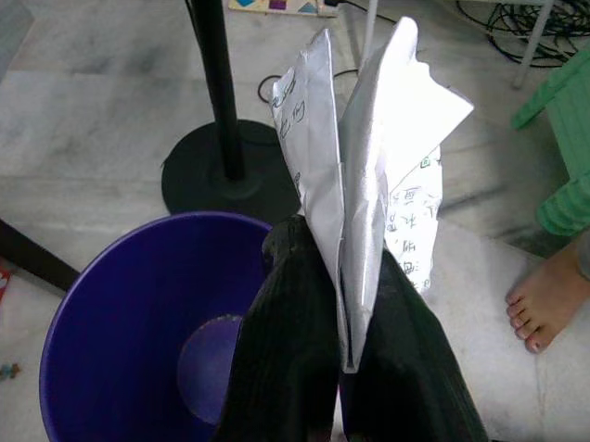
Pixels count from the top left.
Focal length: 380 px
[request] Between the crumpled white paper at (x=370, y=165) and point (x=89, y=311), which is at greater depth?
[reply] Point (x=89, y=311).
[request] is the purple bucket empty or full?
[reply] The purple bucket looks empty.
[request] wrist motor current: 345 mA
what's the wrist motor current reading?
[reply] The wrist motor current reads 345 mA.
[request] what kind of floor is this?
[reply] pale marble-look tile
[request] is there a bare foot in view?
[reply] yes, on the right
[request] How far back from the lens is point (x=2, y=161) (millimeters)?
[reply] 763 millimeters.
